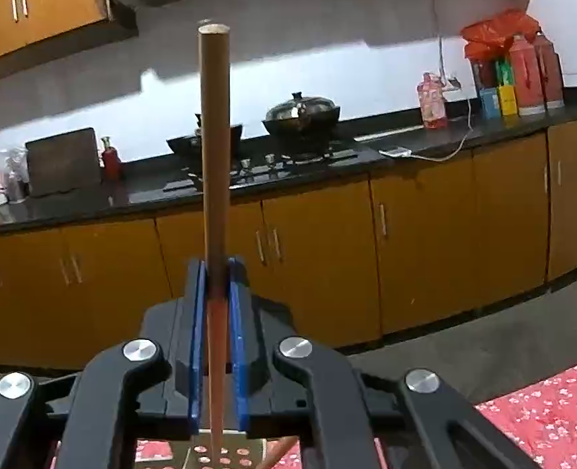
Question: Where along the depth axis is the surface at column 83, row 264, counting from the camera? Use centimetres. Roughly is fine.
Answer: The camera sees the surface at column 83, row 264 at a depth of 140 centimetres.

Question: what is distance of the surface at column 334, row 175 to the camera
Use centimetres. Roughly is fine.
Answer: The surface at column 334, row 175 appears at a camera distance of 136 centimetres.

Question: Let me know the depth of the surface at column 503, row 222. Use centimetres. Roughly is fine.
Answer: In this image, the depth of the surface at column 503, row 222 is roughly 145 centimetres.

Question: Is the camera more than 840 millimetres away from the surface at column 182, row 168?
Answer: yes

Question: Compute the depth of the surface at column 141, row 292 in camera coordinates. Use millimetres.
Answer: The distance between the lens and the surface at column 141, row 292 is 1444 millimetres.

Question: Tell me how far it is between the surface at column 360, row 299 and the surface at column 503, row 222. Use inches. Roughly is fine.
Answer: Between the surface at column 360, row 299 and the surface at column 503, row 222, the distance is 25 inches.

